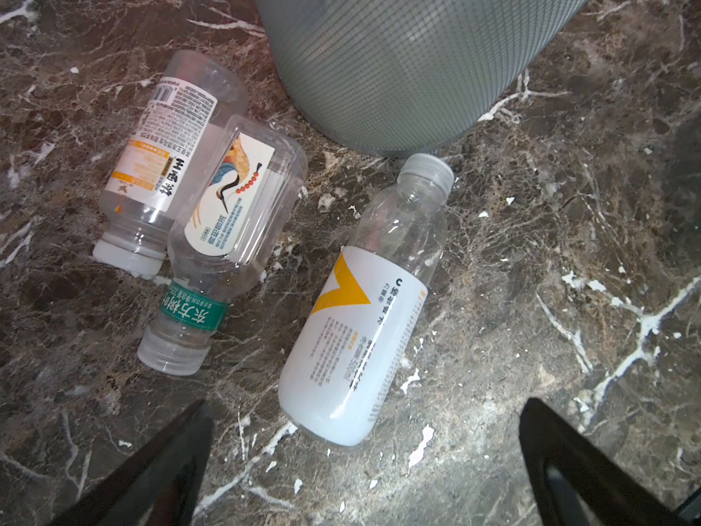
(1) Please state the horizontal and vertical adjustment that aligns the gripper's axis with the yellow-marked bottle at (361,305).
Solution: It's 0.1 centimeters right and 3.1 centimeters down in the gripper's frame.
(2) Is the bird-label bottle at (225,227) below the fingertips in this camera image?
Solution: No.
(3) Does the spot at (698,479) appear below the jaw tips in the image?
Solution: Yes.
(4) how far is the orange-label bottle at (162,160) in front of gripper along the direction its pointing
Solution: 14.7 centimeters forward.
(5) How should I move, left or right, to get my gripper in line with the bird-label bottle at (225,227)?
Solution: Easy: left.
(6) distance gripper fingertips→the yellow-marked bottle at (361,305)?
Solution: The gap is 9.4 centimeters.
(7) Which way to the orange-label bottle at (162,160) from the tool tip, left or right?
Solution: I'd say left.
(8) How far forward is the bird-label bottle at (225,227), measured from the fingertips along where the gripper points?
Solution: About 12.0 centimeters along the axis.
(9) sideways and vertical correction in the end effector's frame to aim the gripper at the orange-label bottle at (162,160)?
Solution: The sideways and vertical offset from the gripper's axis to the orange-label bottle at (162,160) is 13.0 centimeters left and 3.7 centimeters up.
